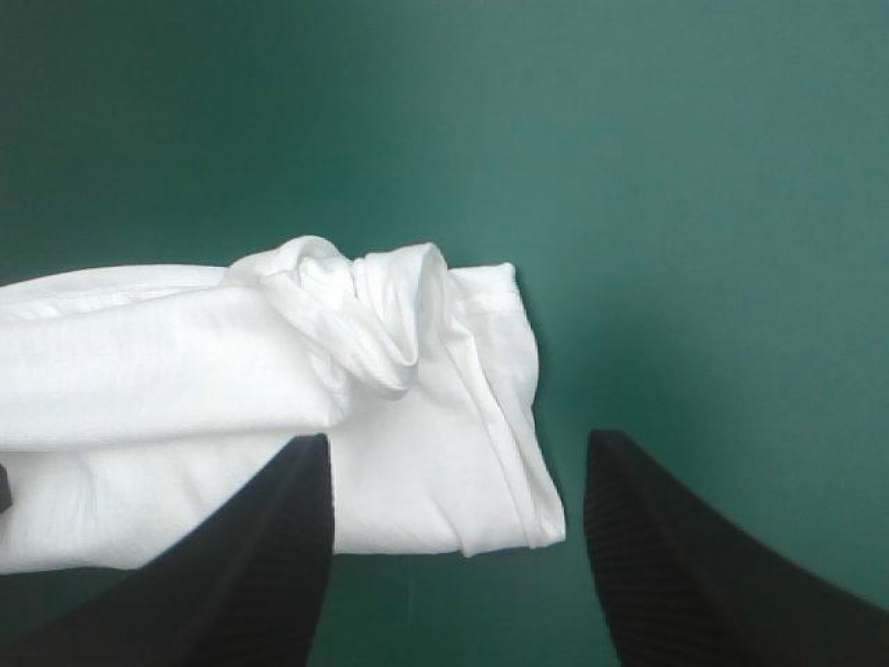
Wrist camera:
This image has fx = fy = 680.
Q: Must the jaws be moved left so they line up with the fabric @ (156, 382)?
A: Yes.
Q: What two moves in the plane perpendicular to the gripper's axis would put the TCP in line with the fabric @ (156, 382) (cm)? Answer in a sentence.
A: In the gripper's own frame, pointing the fingers straight at the fabric @ (156, 382) calls for a shift of 11.2 centimeters to the left and 5.0 centimeters down.
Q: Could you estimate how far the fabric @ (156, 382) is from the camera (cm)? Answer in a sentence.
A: The z-distance from the camera to the fabric @ (156, 382) is 26.6 centimeters.
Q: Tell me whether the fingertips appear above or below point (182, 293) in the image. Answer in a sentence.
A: In the image, the fingertips are below point (182, 293).
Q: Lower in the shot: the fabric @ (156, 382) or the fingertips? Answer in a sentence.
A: In the shot, the fingertips appear lower than the fabric @ (156, 382).
